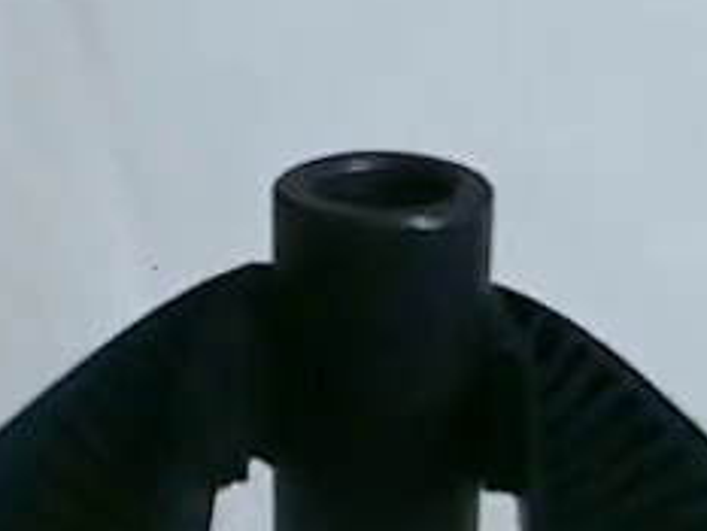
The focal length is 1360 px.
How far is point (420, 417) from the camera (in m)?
0.125
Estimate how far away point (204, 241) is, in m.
0.272
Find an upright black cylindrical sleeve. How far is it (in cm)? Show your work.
Position in the image: (377, 311)
Edge pixels: (266, 370), (493, 388)
Apparent size = √((493 - 266)² + (388 - 370)²) = 228 px
Actual size ≈ 2.1 cm
Depth = focal length × actual size / apparent size = 1360 × 2.1 / 228 = 12.5 cm
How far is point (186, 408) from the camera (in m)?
0.113
